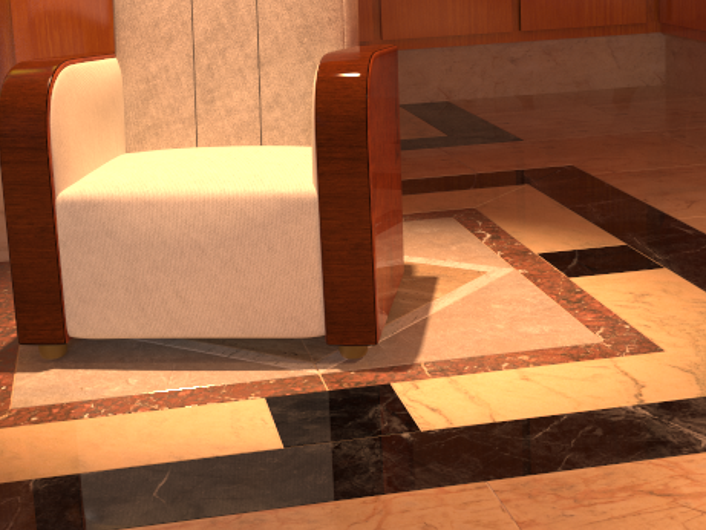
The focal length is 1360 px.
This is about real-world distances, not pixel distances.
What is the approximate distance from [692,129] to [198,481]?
10.9 feet

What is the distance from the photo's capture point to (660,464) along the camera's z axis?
216cm

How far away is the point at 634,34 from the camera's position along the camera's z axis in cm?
610

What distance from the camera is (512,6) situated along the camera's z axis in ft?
19.5

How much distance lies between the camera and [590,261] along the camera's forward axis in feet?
10.9

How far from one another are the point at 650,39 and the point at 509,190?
2296mm

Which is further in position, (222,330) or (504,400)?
(222,330)

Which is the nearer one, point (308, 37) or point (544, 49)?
point (308, 37)

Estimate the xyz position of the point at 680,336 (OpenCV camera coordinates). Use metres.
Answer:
(0.66, 0.14, 2.75)

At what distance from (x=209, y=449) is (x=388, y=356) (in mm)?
534

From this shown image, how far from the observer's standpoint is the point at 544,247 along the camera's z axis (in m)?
3.48

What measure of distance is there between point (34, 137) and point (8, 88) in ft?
0.38

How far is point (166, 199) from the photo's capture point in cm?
265

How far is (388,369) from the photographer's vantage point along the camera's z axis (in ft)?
8.68

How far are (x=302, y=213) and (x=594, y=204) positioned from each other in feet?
5.02

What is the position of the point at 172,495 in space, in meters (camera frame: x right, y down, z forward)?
(-0.28, 0.36, 2.14)

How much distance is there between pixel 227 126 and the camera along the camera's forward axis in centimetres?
298

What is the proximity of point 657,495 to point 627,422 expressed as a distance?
290mm

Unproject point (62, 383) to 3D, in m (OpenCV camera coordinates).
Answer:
(-0.56, 0.23, 2.66)

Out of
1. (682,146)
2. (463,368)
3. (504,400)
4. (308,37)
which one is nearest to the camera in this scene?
(504,400)

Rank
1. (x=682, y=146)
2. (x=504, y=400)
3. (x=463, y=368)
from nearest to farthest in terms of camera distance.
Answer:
(x=504, y=400), (x=463, y=368), (x=682, y=146)

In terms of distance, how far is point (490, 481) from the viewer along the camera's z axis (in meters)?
2.13

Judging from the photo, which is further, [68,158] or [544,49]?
[544,49]
